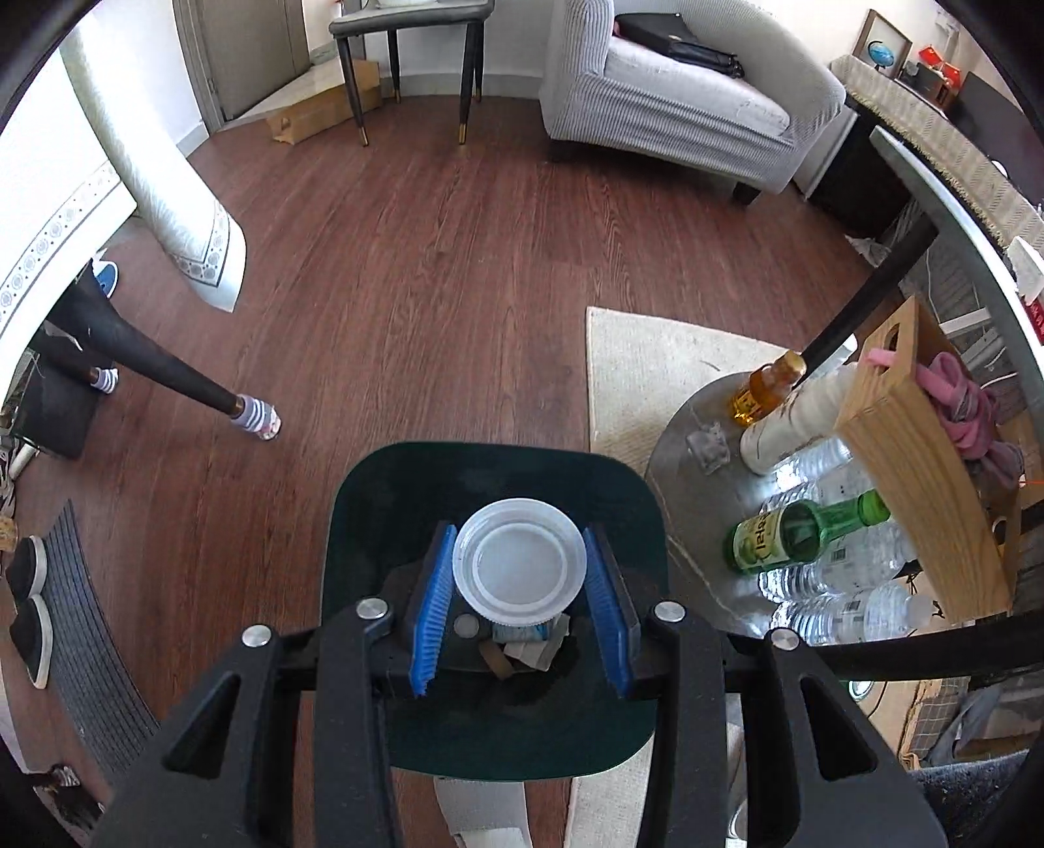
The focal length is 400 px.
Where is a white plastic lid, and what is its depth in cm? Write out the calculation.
Pixel: (520, 564)
Endpoints: (472, 608), (566, 514)
Size in the image = √((566 - 472)² + (608 - 514)²) = 133 px
Actual size ≈ 4.0 cm
Distance = focal length · actual size / size in the image = 400 · 4.0 / 133 = 12.0 cm
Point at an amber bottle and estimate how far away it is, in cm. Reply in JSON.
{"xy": [767, 388], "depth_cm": 39.2}
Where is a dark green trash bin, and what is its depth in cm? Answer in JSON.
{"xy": [404, 483], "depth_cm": 27.5}
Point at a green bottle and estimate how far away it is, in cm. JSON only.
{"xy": [802, 531], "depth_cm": 28.8}
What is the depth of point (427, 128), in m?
0.94
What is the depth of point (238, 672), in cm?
4.9
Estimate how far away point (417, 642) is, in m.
0.07
